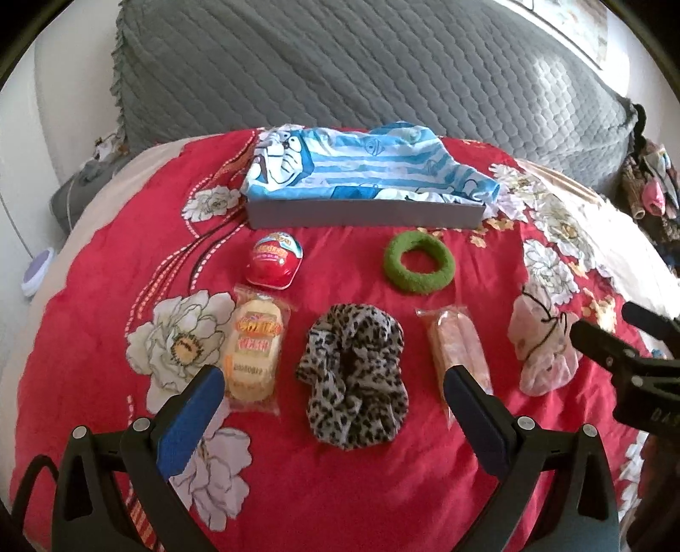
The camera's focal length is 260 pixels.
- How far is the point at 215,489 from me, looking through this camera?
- around 127 mm
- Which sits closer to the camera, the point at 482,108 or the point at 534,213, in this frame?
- the point at 534,213
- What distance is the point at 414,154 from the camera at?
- around 414 mm
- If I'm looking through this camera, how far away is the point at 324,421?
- around 149 mm
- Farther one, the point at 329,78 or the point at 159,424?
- the point at 329,78
